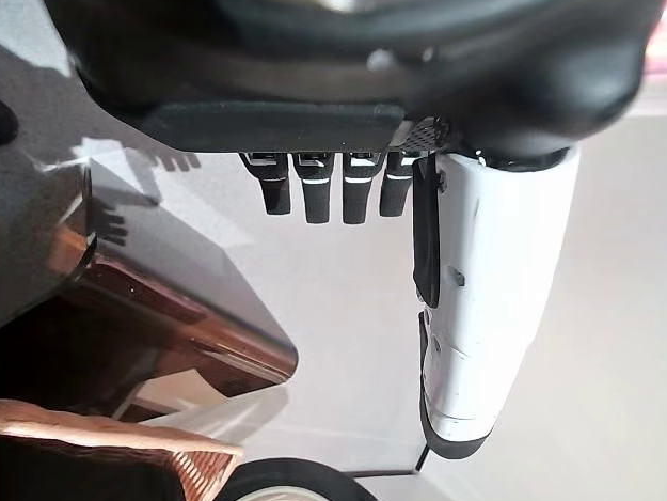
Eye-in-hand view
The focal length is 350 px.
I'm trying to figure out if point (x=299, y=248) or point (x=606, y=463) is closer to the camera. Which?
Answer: Point (x=299, y=248)
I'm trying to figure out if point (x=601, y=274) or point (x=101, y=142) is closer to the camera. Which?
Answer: Point (x=101, y=142)
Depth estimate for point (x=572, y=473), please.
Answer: 117 centimeters
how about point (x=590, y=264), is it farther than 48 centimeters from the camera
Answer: Yes
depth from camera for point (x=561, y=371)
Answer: 120 centimeters
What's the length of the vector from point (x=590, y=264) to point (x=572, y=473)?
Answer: 71 centimeters
